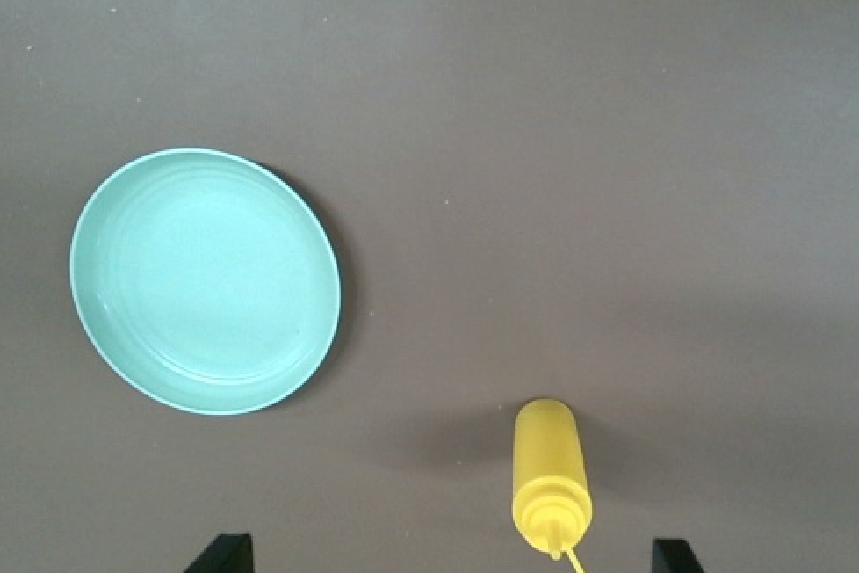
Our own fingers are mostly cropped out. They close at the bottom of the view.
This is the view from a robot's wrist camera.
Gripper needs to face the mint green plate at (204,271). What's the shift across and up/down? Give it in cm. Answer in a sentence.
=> Move 21.0 cm left and 4.5 cm up to align with the mint green plate at (204,271).
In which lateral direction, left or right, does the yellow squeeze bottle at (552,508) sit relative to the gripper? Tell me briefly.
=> Looks like right.
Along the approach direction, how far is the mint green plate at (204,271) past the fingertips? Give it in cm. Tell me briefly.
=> 35.5 cm more.
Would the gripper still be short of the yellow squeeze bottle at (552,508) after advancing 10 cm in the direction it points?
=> yep
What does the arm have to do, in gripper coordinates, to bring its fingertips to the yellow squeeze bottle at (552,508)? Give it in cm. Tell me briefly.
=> It's 4.1 cm right, 8.3 cm down and 21.7 cm forward.
